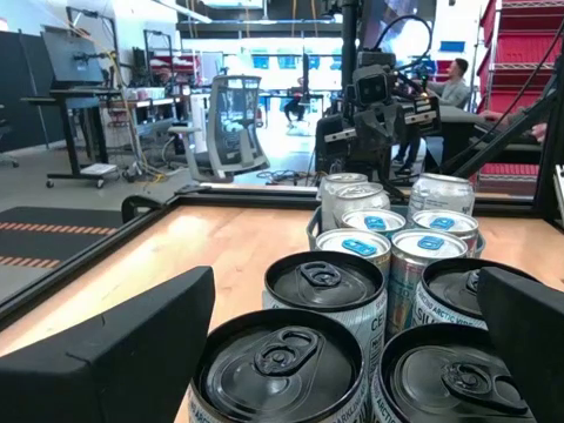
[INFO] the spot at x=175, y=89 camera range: 17 ft.
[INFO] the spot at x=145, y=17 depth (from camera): 16 ft.
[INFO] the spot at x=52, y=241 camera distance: 9 ft.
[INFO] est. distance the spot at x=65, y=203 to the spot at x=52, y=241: 3 ft.
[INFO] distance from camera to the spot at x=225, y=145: 9 ft.
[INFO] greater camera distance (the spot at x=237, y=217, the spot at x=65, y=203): The spot at x=65, y=203.
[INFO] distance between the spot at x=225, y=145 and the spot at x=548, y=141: 8 ft.
